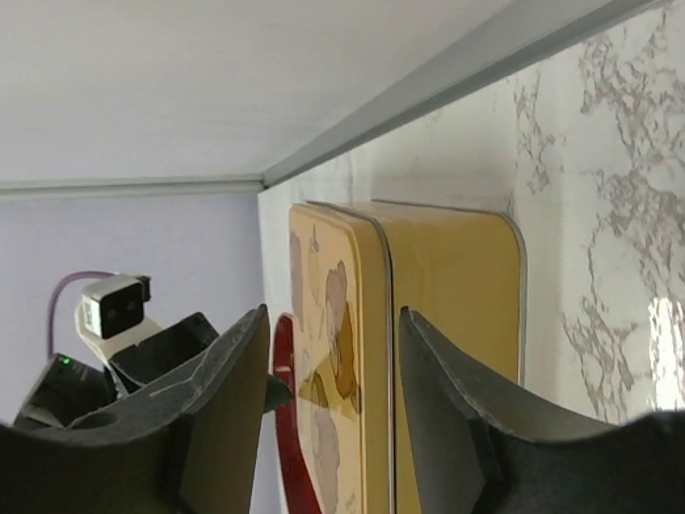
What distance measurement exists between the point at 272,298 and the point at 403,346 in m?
0.67

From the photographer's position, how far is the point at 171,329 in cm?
43.3

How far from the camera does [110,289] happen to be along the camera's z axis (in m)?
0.40

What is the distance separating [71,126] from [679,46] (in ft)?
1.44

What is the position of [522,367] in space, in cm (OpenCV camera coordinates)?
(7.5, 4.6, 21.5)

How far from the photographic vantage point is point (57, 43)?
23.6 cm

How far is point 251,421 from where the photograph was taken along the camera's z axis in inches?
4.75

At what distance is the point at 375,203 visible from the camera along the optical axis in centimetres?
31.7

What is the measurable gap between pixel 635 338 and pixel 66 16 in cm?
24.5

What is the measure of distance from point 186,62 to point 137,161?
0.43 metres

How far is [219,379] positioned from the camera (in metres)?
0.09

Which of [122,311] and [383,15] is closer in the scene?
[383,15]

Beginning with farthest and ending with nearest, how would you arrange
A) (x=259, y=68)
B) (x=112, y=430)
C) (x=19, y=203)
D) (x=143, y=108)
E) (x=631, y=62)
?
(x=19, y=203), (x=143, y=108), (x=259, y=68), (x=631, y=62), (x=112, y=430)

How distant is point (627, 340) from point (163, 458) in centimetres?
15.1

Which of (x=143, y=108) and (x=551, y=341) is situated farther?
(x=143, y=108)

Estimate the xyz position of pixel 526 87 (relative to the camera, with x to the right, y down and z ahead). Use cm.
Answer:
(7.2, -6.6, 19.9)

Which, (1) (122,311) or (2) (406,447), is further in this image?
(1) (122,311)

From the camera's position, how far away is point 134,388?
0.37m

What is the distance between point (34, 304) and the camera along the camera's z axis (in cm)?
82.3

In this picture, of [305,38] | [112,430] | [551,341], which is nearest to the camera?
[112,430]

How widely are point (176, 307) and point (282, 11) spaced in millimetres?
756

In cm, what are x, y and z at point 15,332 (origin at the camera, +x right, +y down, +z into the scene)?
(-52.8, 12.1, 81.7)

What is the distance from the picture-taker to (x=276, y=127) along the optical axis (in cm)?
49.0
